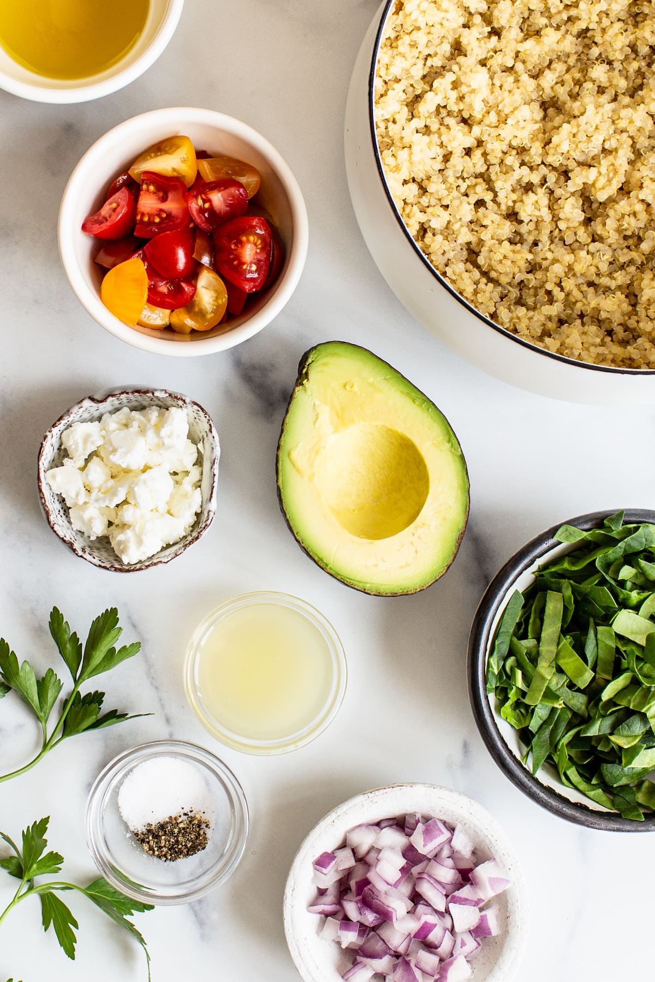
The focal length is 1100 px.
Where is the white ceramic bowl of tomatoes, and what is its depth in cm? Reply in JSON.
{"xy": [183, 232], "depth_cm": 43.4}
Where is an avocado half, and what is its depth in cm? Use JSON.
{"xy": [370, 472], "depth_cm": 46.4}
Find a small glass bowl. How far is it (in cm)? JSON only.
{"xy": [291, 736], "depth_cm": 50.4}
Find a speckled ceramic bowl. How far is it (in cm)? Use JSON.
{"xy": [95, 412], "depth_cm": 46.7}
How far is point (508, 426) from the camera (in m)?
0.494
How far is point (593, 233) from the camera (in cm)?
44.5
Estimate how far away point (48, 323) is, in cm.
47.8
